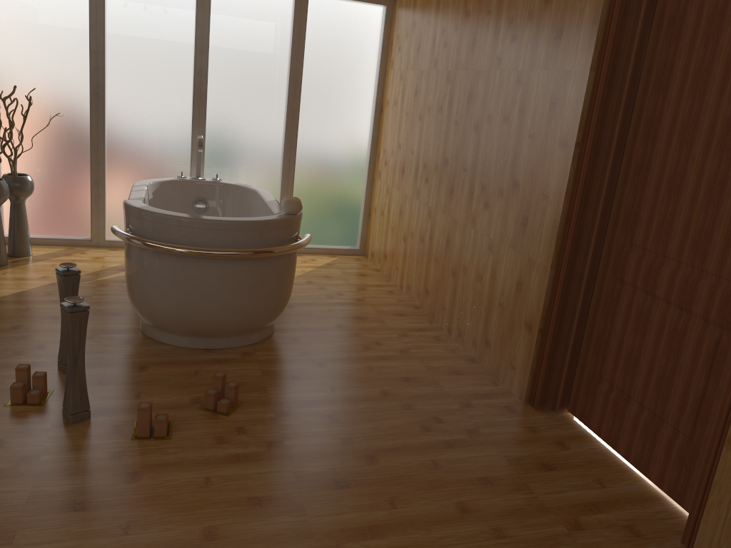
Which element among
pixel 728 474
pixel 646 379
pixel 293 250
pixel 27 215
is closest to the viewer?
pixel 728 474

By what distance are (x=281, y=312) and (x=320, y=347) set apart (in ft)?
0.90

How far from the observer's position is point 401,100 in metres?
4.57

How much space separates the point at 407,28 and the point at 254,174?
1563mm

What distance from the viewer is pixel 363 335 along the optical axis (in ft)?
11.7

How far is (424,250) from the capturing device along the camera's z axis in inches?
162

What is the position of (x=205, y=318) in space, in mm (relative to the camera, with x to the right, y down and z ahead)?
(-754, 210, 2977)

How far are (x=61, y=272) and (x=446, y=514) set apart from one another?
1.80m

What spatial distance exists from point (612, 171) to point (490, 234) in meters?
0.81

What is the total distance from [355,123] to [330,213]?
2.46 ft

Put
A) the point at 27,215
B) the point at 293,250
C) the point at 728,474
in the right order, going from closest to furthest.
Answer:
1. the point at 728,474
2. the point at 293,250
3. the point at 27,215

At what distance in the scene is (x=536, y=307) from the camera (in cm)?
287

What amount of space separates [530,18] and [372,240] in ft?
7.99

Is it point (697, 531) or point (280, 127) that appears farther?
point (280, 127)

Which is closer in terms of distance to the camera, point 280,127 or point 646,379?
point 646,379

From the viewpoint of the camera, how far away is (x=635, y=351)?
8.17ft

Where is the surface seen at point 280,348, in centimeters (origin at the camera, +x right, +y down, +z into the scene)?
(-44, 38, 325)

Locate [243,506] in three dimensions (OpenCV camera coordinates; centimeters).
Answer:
(-39, 74, 202)

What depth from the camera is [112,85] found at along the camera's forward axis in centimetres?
443

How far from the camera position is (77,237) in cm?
466

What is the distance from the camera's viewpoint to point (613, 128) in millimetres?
2573

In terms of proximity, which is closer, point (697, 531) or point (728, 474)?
point (728, 474)

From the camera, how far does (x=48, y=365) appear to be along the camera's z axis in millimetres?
2790
